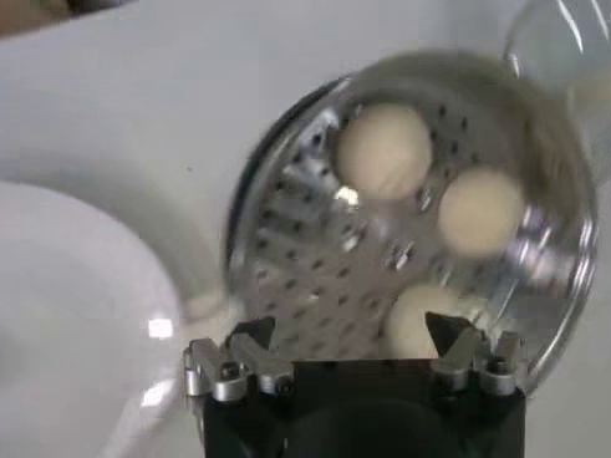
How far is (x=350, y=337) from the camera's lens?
0.363 meters

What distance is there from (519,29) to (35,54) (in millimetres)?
547

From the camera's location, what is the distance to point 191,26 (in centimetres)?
42.2

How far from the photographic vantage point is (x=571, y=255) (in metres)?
0.330

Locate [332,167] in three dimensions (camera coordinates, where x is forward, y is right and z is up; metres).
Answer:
(0.329, 0.023, 0.049)

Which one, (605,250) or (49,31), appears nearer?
(49,31)

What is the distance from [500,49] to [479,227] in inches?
12.53

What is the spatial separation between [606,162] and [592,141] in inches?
1.71

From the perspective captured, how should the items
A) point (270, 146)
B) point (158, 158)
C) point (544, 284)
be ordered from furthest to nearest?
1. point (158, 158)
2. point (544, 284)
3. point (270, 146)

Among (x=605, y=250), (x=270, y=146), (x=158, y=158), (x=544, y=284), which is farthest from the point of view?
(x=605, y=250)

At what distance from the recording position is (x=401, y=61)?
0.842 ft

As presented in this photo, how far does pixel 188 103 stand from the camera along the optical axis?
0.435 m

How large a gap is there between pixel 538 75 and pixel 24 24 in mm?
1076

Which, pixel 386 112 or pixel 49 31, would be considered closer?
pixel 386 112

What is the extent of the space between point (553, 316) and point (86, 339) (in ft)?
1.510

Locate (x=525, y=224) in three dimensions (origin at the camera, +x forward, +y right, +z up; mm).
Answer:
(367, 206, 4)

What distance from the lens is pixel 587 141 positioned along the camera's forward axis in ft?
1.823

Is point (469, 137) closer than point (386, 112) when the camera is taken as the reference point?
No

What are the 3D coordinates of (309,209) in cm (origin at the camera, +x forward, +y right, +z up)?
(33.0, 0.4, 1.5)

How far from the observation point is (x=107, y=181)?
42.9 centimetres

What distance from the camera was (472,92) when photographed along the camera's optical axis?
1.051 ft

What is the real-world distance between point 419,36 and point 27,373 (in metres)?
0.567

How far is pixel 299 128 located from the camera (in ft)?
0.864
